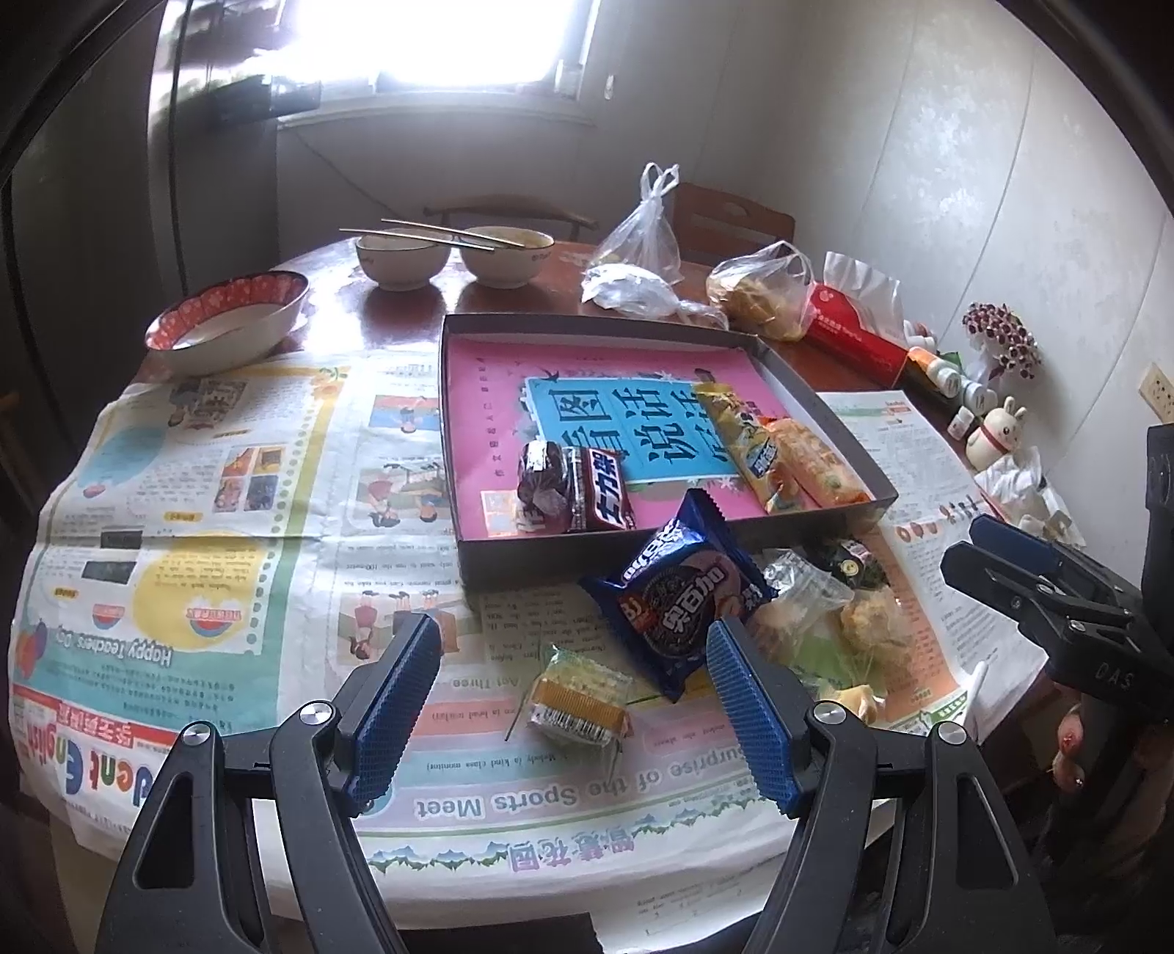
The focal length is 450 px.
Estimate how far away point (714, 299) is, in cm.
52.9
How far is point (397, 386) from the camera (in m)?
0.316
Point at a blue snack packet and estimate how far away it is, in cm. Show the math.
Pixel: (690, 577)
Edges: (624, 643), (739, 547)
Size in pixels = sqrt((739 - 624)**2 + (643 - 547)**2) = 150 px
True size ~ 6.7 cm
Distance = focal length * true size / size in pixels = 450 * 6.7 / 150 = 20.1 cm
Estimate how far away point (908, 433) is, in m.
0.432
